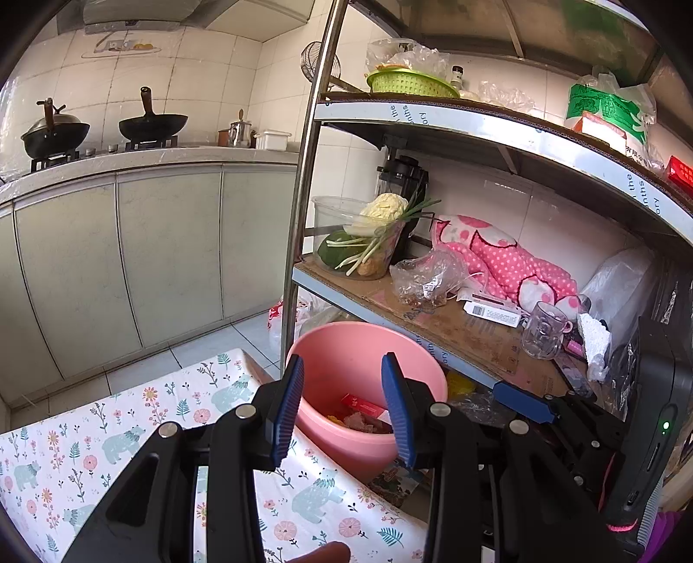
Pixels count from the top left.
With the pink plastic basin at <342, 354> as the reference, the bear-print cloth at <509, 272> lies to the right in the picture.
camera-frame move from the plastic bag at <422, 282> to the pink plastic basin at <342, 354>: 6 in left, 5 in down and 1 in back
